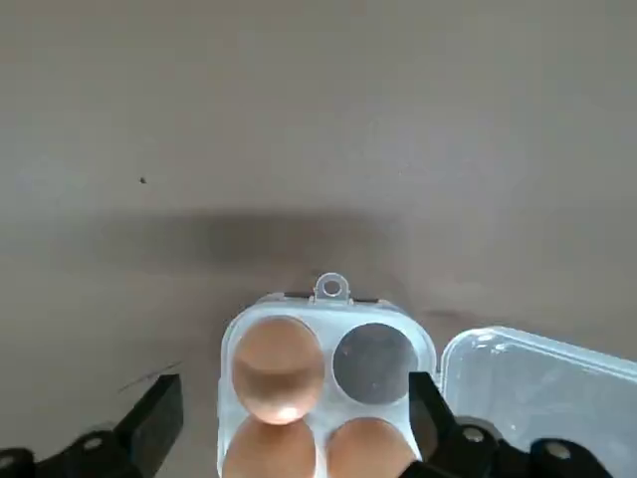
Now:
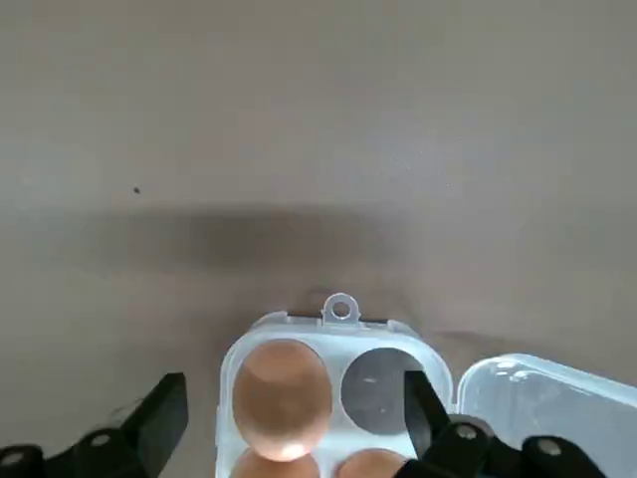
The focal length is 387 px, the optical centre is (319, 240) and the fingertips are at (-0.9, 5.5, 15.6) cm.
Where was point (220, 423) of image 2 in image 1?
[221, 395]
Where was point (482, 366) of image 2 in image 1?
[463, 339]
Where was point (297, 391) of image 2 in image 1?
[291, 364]
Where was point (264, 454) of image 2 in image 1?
[261, 418]
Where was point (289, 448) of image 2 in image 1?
[284, 411]
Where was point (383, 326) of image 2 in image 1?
[372, 303]
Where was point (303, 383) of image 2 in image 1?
[297, 356]
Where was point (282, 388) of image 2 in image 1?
[277, 361]
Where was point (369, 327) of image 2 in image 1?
[359, 304]
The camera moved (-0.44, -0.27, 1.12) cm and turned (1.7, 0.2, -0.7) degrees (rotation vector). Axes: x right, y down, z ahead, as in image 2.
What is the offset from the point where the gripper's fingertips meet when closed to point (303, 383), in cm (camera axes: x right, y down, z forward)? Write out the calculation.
Same point in image 1: (297, 356)
Lens distortion: small
Corrected for the turn = (297, 356) rotated by (-1.7, -0.2, 0.7) degrees = (294, 368)
Disparity in y = 368 - 383 = -15 px
Pixels from centre = 368 - 240 = 128 px
Depth = (focal length * move down - pixels from centre * move ahead) / disparity = (387 * (-0.27) - 128 * 1.12) / (-15) = (-104.49 - 143.36) / (-15) = -247.85 / (-15) = 16.5 cm
Right of the camera = (x - centre x) * depth / focal length = (303 - 319) * 16.5 / 387 = -0.7 cm
Down from the camera = (y - centre y) * depth / focal length = (383 - 240) * 16.5 / 387 = 6.1 cm
Offset = (right, down, depth) - fingertips = (-0.7, 6.1, 16.5) - (-0.9, 5.5, 15.6) = (0.2, 0.6, 0.9) cm
If I closed now, would that point be between the fingertips? maybe
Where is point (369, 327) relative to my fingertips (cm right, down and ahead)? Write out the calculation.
Same point in image 1: (359, 304)
Lens distortion: small, but the point shifts too little to triangulate reliably
Depth ~ 18.0 cm
Right of the camera = (x - centre x) * depth / focal length = (369 - 319) * 18.0 / 387 = 2.3 cm
Down from the camera = (y - centre y) * depth / focal length = (327 - 240) * 18.0 / 387 = 4.0 cm
Offset = (right, down, depth) - fingertips = (2.3, 4.0, 18.0) - (-0.9, 5.5, 15.6) = (3.2, -1.5, 2.4) cm
If I closed now, would that point be between the fingertips? no
